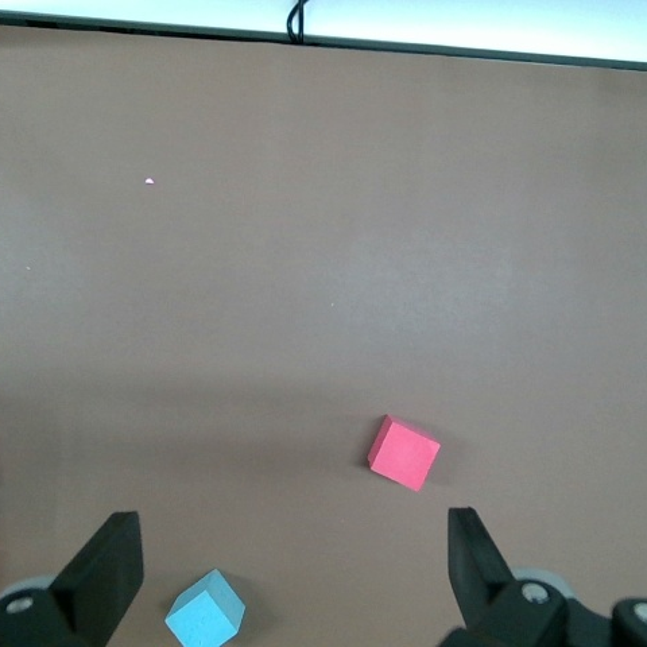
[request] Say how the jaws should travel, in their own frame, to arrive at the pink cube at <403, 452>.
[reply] Right: 0.095 m, down: 0.128 m, forward: 0.401 m.
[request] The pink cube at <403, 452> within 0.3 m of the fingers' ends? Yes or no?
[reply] No.
